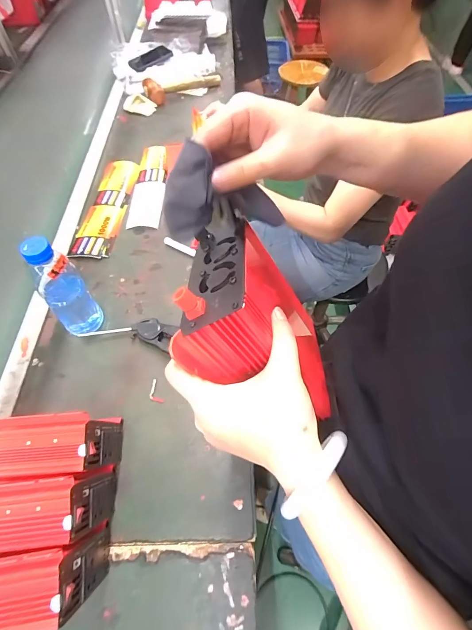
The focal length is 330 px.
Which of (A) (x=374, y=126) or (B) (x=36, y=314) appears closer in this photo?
(A) (x=374, y=126)

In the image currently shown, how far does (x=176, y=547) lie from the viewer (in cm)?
45.2

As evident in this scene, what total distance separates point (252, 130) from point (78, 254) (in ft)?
1.922

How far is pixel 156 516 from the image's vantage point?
18.34 inches

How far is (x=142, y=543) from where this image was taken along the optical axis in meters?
0.455

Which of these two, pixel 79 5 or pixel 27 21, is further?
pixel 79 5

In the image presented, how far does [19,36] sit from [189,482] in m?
1.695

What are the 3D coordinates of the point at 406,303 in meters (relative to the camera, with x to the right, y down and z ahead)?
(0.107, -0.007, 0.207)

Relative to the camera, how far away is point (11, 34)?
124.5cm

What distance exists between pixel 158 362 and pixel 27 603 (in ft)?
1.128

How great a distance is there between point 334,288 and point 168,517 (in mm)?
691

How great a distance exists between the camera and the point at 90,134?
1044 millimetres

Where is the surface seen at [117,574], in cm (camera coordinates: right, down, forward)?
(-15.5, 34.0, 43.2)

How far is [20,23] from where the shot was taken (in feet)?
4.194

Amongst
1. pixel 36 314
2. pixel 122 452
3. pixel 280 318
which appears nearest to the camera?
pixel 280 318

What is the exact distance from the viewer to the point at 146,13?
4.516 feet

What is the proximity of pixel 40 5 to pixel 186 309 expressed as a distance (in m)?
1.818

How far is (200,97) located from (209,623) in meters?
1.292

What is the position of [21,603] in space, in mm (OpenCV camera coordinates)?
(-201, 270, 309)

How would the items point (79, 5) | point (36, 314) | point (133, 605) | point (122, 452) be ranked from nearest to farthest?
point (133, 605) < point (122, 452) < point (36, 314) < point (79, 5)

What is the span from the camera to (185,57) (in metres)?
1.169

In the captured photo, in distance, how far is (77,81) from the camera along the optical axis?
3.556 feet

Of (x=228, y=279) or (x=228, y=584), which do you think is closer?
(x=228, y=279)
